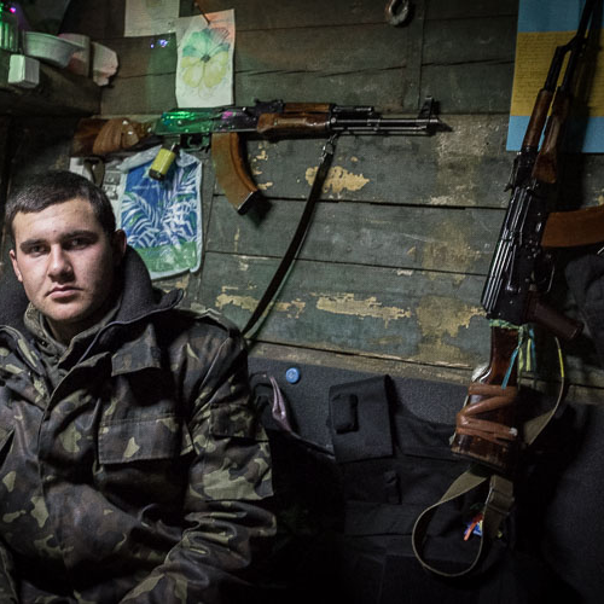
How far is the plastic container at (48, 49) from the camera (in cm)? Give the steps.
Edges: (24, 33), (78, 51)
Physical size ≈ 21.8 cm
Size in pixels = √((78 − 24)² + (51 − 33)²) = 57 px
Focal length ≈ 700 px
Distance = focal length × physical size / size in pixels = 700 × 21.8 / 57 = 267.7 cm
